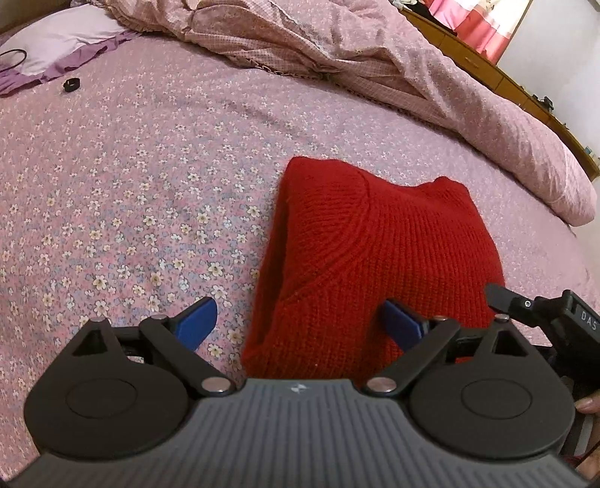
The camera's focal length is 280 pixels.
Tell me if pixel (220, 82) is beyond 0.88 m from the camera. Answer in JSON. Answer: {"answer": false}
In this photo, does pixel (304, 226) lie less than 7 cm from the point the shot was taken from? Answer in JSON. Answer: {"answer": false}
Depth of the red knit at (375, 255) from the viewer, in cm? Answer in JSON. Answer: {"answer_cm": 16.9}
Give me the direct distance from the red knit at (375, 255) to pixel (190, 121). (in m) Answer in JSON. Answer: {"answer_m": 0.286}
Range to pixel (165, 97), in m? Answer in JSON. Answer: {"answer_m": 0.338}
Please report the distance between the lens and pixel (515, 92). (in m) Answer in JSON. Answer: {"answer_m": 1.610}
